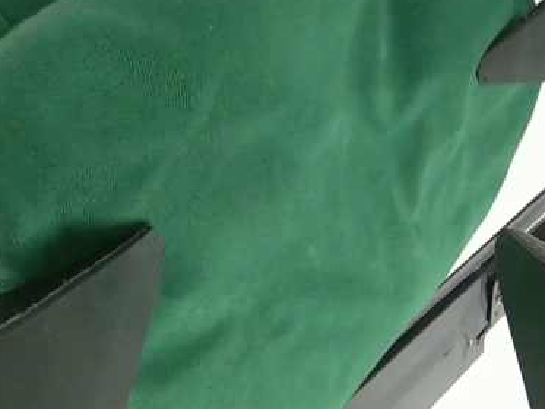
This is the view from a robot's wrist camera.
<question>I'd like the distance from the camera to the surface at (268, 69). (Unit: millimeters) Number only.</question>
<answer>153</answer>
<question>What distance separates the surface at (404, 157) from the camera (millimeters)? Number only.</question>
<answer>212</answer>
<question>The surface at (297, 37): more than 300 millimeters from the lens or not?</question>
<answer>No.</answer>
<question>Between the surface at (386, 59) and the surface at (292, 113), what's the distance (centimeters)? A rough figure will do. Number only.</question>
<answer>4</answer>
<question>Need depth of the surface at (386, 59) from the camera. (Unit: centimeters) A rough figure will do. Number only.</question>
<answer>19</answer>
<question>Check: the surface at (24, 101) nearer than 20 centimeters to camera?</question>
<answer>Yes.</answer>
